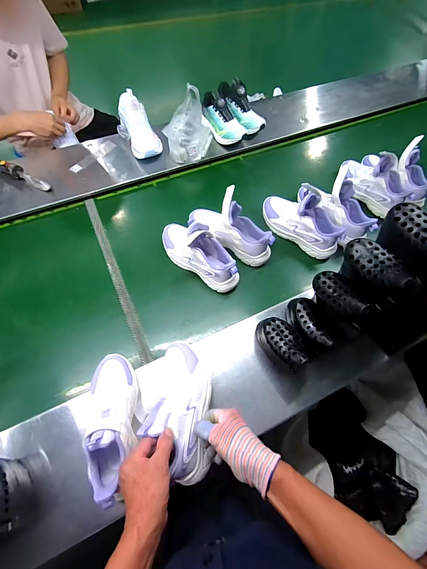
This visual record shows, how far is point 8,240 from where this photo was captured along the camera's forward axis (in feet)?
2.510

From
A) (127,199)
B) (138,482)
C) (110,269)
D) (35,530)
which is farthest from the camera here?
(127,199)

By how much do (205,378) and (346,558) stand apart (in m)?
0.309

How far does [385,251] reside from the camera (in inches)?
20.70

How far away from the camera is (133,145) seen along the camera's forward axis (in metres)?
0.869

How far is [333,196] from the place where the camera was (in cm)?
75.2

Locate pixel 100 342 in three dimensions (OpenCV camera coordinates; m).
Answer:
(-0.279, 0.144, 0.657)

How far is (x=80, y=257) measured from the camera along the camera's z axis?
0.749 metres

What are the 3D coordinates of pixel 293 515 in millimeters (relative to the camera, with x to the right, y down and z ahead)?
(102, 295, 339)

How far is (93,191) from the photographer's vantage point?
85.8cm

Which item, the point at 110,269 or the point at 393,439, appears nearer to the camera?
the point at 110,269

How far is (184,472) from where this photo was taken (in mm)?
448

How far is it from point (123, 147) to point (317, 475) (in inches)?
49.53

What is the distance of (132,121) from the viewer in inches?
33.21

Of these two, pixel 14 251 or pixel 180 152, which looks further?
pixel 180 152

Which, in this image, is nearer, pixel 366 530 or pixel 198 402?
pixel 366 530

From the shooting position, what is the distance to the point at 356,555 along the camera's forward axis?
11.36 inches

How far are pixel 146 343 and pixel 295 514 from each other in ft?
1.429

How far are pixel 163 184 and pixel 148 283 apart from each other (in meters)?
0.379

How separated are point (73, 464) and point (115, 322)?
0.301 metres

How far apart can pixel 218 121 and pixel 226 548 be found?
1049 millimetres

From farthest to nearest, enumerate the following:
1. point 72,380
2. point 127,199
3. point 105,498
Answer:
point 127,199, point 72,380, point 105,498

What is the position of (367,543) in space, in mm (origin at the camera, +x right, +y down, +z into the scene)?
(168, 284, 290)
